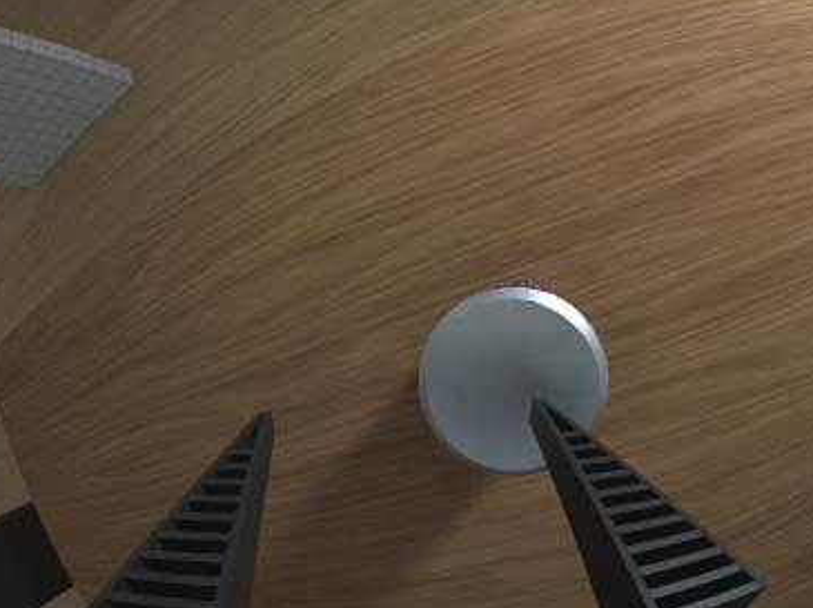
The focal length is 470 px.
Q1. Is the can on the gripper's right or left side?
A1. Right.

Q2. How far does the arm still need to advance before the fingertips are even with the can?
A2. About 33 mm.

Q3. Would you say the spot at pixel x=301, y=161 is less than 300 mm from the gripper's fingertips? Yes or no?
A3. Yes.

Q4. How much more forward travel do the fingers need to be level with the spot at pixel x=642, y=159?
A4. About 141 mm.

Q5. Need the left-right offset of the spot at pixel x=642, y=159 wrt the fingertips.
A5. Right 153 mm.

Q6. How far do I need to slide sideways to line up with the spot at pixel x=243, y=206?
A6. Left 91 mm.

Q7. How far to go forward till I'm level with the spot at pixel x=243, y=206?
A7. About 220 mm.

